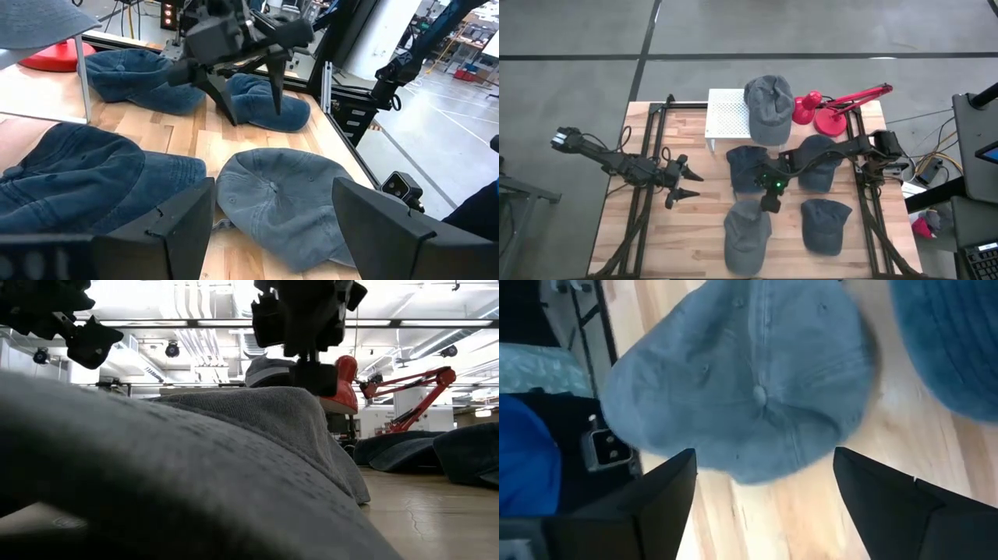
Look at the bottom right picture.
Find the distance between the light gray hat seen at (756, 389) and the camera. I need it in cm.
19.8
Find the distance between the surface at (515, 505) and the camera. I need it in cm.
48.6
Find the distance between the surface at (845, 487) and the camera. I need it in cm.
9.6
Find the distance between the surface at (760, 346) and the camera. I need it in cm.
18.6
Find the distance between the surface at (785, 391) and the camera. I need it in cm.
18.3
Find the distance between the surface at (797, 393) and the camera. I need it in cm.
17.5
Between the surface at (588, 373) and the surface at (557, 496), which is further from where the shot was taken?
surface at (588, 373)
Measure the light gray hat seen at (756, 389) to the surface at (515, 505), straight line. I need it in cm.
57.3
